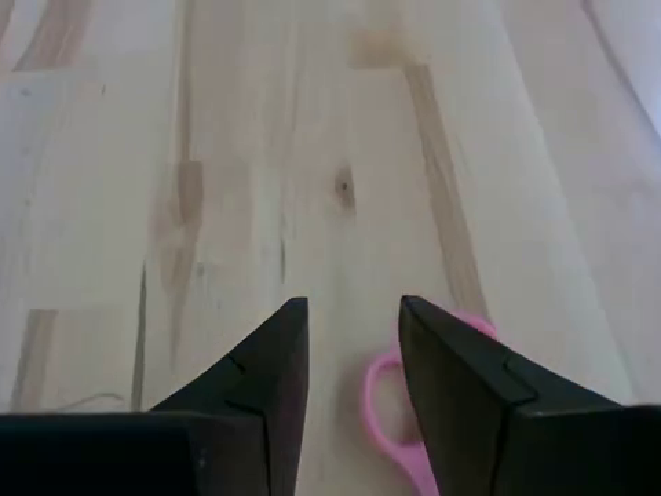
Prompt: Could you estimate how far the spot at pixel x=430, y=422 is from the camera?
Response: Approx. 0.087 m

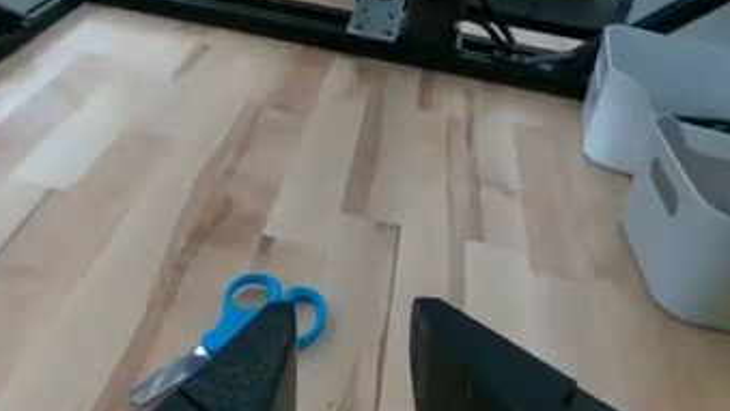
Prompt: Could you estimate how far the spot at pixel x=31, y=263 is from the camera?
Response: Approx. 0.388 m

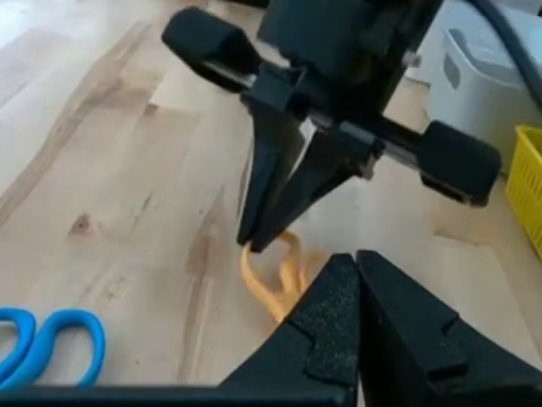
Prompt: Could you estimate how far the spot at pixel x=323, y=117 is from the camera?
Response: Approx. 0.254 m

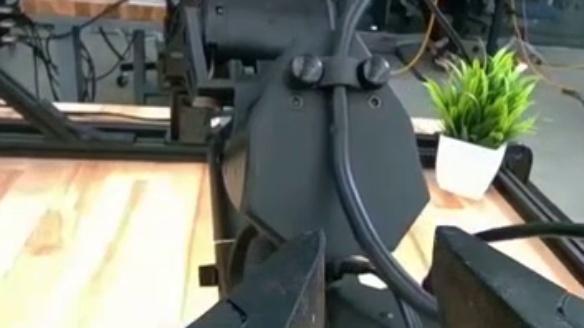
Prompt: Could you estimate how far the spot at pixel x=81, y=207 is from the camera?
Response: Approx. 0.545 m

